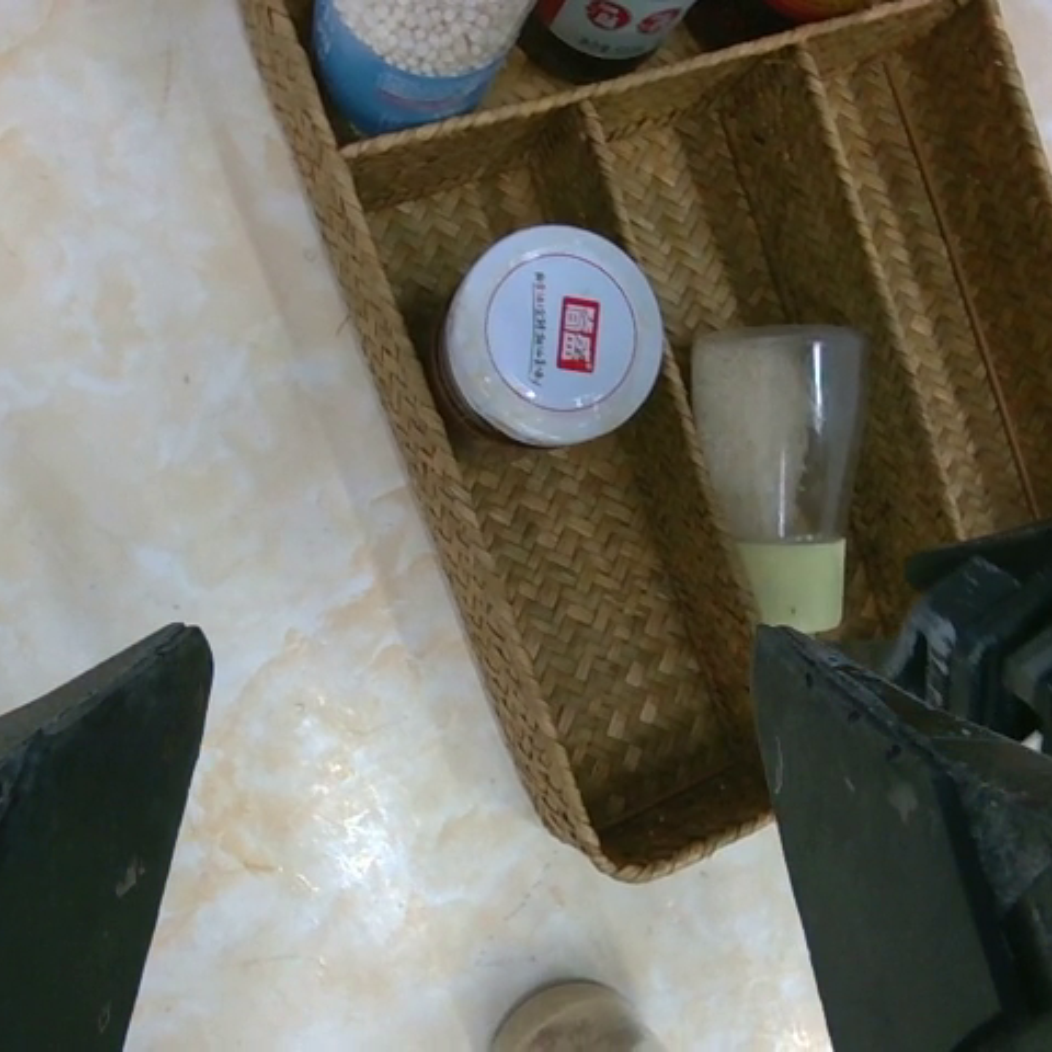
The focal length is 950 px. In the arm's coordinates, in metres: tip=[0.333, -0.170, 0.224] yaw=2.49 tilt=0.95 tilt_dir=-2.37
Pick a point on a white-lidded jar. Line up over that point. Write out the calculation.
White-lidded jar: at (553, 340)
Spot straight below the gripper: (358, 615)
Offset right in the picture ≈ 0.045 m
Offset up in the picture ≈ 0.080 m
Picture right, in the arm's axes = (cos(yaw), sin(yaw)) = (cos(2.49), sin(2.49)) = (-0.795, 0.606)
Picture up, in the arm's axes = (-sin(yaw), cos(yaw)) = (-0.606, -0.795)
Move = offset right × picture right + offset up × picture up = 0.045 × (-0.795, 0.606) + 0.080 × (-0.606, -0.795) = (-0.084, -0.036) m
New position = tip + move = (0.333, -0.170) + (-0.084, -0.036) = (0.249, -0.206) m
Length of the move = √((-0.084)² + (-0.036)²) = 0.091 m
Lined up before the move (within 0.02 m)? 0.091 ≥ 0.02, so no
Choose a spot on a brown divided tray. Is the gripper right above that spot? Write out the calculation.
Brown divided tray: at (805, 169)
Spot straight below the gripper: (358, 615)
Offset right in the picture ≈ 0.155 m
Offset up in the picture ≈ 0.164 m
Picture right, in the arm's axes = (cos(yaw), sin(yaw)) = (cos(2.49), sin(2.49)) = (-0.795, 0.606)
Picture up, in the arm's axes = (-sin(yaw), cos(yaw)) = (-0.606, -0.795)
Move = offset right × picture right + offset up × picture up = 0.155 × (-0.795, 0.606) + 0.164 × (-0.606, -0.795) = (-0.223, -0.036) m
New position = tip + move = (0.333, -0.170) + (-0.223, -0.036) = (0.110, -0.206) m
Length of the move = √((-0.223)² + (-0.036)²) = 0.226 m
Lined up (within 0.02 m)? 0.226 ≥ 0.02, so no
